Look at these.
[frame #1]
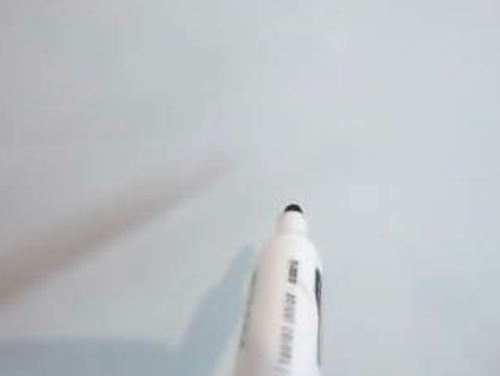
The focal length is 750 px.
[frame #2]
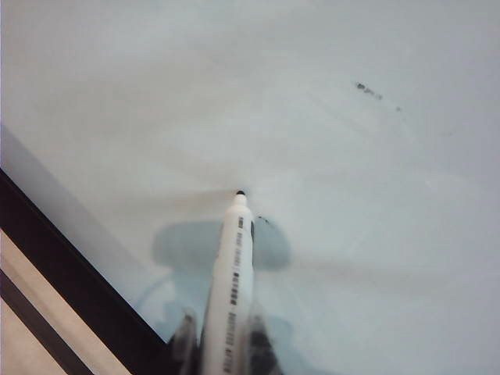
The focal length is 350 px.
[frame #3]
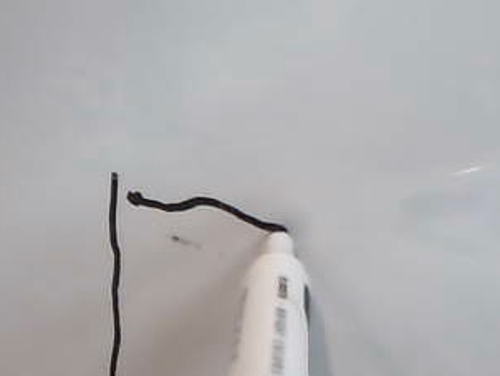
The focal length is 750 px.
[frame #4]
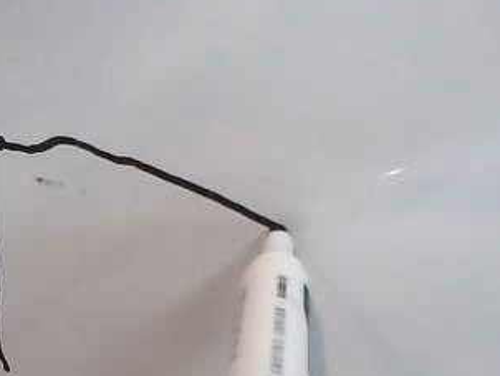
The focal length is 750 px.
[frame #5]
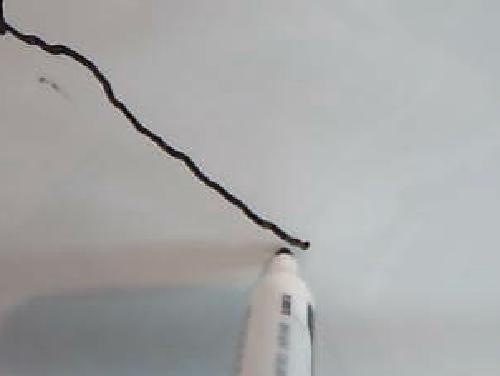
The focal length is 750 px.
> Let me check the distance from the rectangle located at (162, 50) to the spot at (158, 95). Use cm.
Roughly 1.2 cm
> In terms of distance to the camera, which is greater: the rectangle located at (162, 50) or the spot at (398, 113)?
The rectangle located at (162, 50)
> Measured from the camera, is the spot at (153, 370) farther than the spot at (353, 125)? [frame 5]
Yep
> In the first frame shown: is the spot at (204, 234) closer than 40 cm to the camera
Yep
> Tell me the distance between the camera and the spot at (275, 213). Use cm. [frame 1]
Roughly 23.2 cm
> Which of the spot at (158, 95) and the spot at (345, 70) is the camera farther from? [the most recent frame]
The spot at (158, 95)
